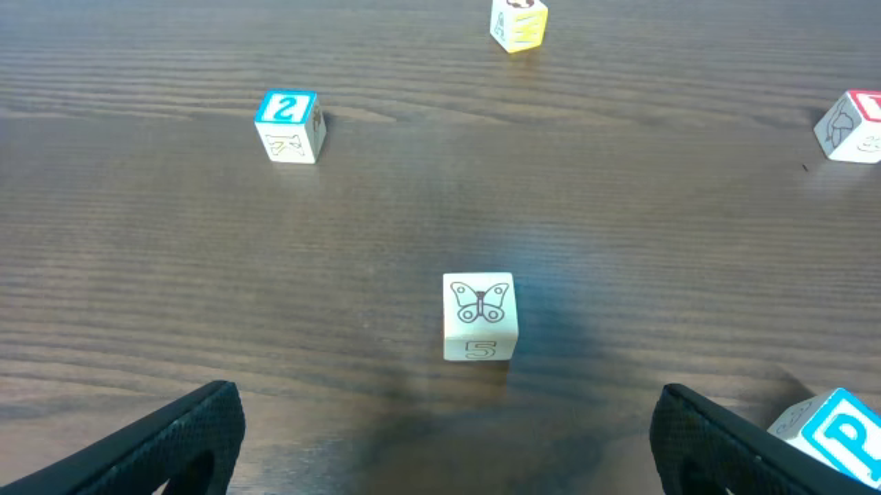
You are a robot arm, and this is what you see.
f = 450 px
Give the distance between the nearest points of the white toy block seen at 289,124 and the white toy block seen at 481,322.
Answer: about 12 cm
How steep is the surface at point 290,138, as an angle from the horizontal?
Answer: about 88°
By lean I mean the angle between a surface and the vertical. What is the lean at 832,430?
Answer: about 89°
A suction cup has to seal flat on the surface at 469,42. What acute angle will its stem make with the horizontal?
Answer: about 90°
